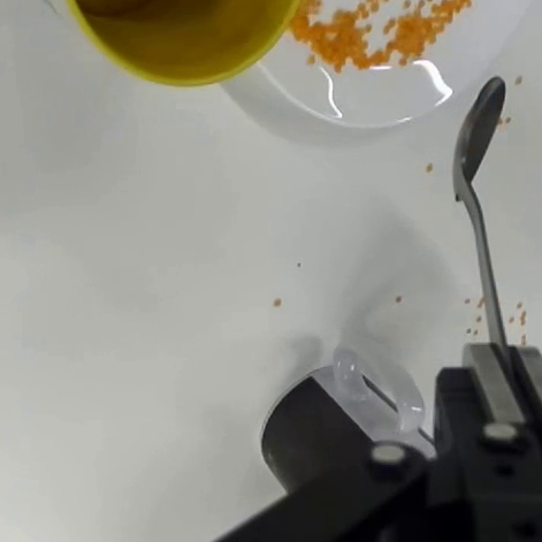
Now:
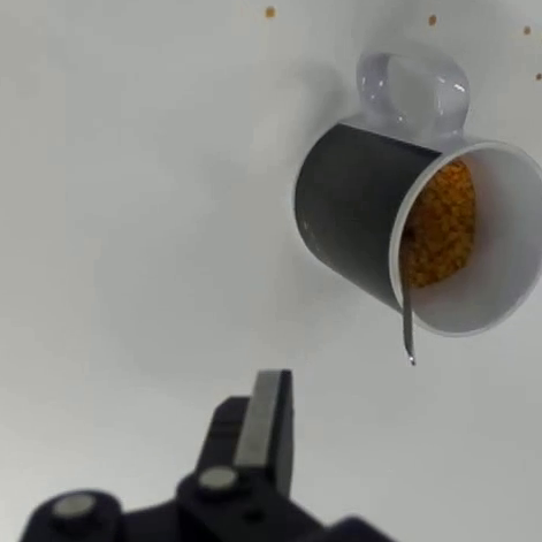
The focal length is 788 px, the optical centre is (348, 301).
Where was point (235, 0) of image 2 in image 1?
[253, 297]
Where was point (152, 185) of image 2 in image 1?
[157, 429]
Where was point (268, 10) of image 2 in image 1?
[276, 302]
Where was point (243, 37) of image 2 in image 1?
[253, 322]
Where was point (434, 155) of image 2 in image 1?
hidden
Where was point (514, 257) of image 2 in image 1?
hidden
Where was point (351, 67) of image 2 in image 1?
[331, 337]
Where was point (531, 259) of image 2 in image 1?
hidden
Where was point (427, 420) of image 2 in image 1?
out of view
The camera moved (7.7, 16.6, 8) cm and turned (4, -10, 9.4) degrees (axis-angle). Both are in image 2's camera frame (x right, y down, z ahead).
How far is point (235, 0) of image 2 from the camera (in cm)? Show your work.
Same point in image 1: (253, 297)
Lens distortion: small
Corrected for the turn = (253, 297) rotated by (-4, 10, -9.4) degrees = (396, 356)
Shift in y = 356 - 0 = 356 px
Pixels from centre = 356 - 301 = 55 px
Depth = (focal length × move down - pixels from centre × move ahead) / shift = (788 × 16.6 - 55 × 8) / 356 = (13080.8 - 440) / 356 = 12640.8 / 356 = 35.5 cm
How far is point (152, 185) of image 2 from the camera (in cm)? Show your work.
Same point in image 1: (157, 429)
Lens distortion: small
Corrected for the turn = (157, 429) rotated by (-4, 10, -9.4) degrees = (323, 500)
Shift in y = 500 - 185 = 315 px
Pixels from centre = 500 - 301 = 199 px
Depth = (focal length × move down - pixels from centre × move ahead) / shift = (788 × 16.6 - 199 × 8) / 315 = (13080.8 - 1592) / 315 = 11488.8 / 315 = 36.5 cm
